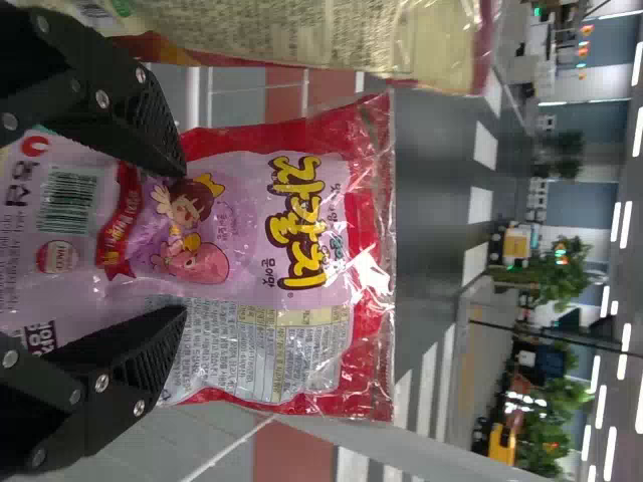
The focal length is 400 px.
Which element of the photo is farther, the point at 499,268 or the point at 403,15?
the point at 499,268

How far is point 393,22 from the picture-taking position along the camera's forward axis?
7.31 inches

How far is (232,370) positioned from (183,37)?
6.24 inches

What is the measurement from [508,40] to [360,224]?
6569 millimetres

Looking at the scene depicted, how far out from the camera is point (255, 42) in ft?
0.611

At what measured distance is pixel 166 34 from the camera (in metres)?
0.190

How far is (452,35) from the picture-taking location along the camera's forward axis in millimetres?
192

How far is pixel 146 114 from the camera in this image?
0.137 meters

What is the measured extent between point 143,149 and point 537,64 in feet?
23.001

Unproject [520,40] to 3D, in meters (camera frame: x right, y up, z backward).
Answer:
(2.865, 2.924, -5.768)

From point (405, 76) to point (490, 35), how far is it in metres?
0.048

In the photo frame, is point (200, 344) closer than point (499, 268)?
Yes

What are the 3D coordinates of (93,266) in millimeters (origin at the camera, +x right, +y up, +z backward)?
(-96, -12, -162)

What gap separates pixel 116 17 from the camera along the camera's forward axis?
0.184 meters

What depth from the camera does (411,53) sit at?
19.4cm

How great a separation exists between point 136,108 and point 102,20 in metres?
0.092

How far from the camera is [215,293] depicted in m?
0.162

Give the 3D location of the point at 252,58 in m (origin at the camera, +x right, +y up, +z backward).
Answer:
(-0.037, 0.092, -0.201)

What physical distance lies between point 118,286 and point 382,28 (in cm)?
16.6

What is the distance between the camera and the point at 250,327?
0.165 metres
